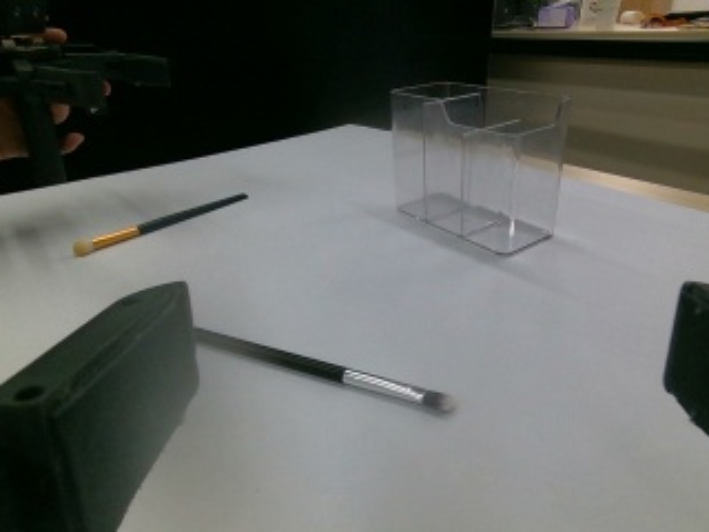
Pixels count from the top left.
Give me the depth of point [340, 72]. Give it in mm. 1378 millimeters, roughly.
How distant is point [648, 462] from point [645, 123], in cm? 145 centimeters
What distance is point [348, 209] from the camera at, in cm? Approximately 43 centimeters.
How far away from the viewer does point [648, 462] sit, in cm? About 18 centimeters from the camera.
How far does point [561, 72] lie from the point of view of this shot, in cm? That's 147 centimeters.
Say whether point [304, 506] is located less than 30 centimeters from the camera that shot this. yes
